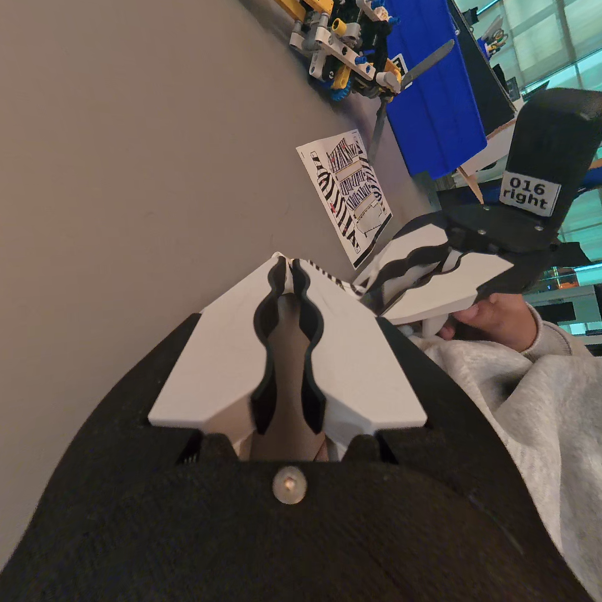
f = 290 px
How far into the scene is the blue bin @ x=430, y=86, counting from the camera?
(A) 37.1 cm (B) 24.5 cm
(A)
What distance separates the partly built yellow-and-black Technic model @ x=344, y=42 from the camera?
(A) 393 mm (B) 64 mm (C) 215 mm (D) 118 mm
(C)
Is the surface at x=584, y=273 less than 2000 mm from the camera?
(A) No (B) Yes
(A)
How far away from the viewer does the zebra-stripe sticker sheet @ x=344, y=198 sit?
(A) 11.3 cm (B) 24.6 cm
(B)
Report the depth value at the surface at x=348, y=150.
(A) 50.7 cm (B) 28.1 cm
(B)
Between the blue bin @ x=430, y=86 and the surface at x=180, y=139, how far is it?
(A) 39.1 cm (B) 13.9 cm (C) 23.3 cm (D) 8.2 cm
(A)
